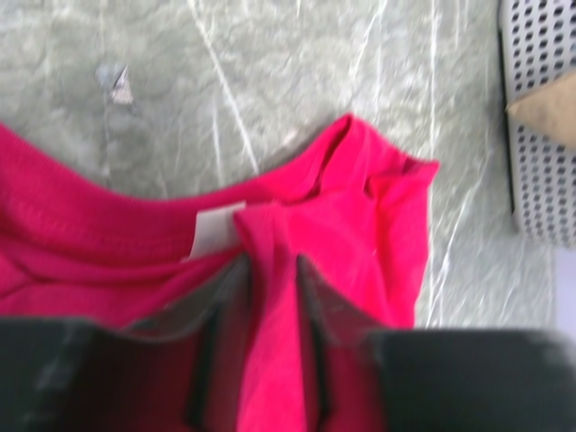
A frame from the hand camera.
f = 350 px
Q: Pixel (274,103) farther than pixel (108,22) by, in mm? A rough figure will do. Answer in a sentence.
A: The depth offset of pixel (274,103) relative to pixel (108,22) is 52 millimeters.
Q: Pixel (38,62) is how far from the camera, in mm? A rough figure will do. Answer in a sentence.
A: Pixel (38,62) is at a depth of 117 millimeters.
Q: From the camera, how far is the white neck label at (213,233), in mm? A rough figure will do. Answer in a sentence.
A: The camera sees the white neck label at (213,233) at a depth of 147 millimeters.
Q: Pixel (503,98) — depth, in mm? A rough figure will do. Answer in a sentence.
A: Pixel (503,98) sits 387 millimeters from the camera.
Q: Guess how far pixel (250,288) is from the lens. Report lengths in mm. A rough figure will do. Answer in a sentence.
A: The estimated depth of pixel (250,288) from the camera is 147 millimeters.
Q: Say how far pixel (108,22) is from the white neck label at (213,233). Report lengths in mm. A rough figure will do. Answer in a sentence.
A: Pixel (108,22) and the white neck label at (213,233) are 89 millimeters apart.
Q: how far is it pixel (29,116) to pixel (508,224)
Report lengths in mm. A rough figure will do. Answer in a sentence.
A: Between pixel (29,116) and pixel (508,224), the distance is 470 millimeters.
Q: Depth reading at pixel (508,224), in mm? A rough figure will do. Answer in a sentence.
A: Looking through the camera, pixel (508,224) is about 422 millimeters away.
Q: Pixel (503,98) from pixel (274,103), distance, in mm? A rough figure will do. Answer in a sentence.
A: Taking depth into account, pixel (503,98) and pixel (274,103) are 330 millimeters apart.
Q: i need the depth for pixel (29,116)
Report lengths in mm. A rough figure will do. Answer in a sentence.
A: Pixel (29,116) has a depth from the camera of 116 millimeters.
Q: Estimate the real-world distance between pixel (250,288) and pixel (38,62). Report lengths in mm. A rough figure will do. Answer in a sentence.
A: Between pixel (250,288) and pixel (38,62), the distance is 111 millimeters.
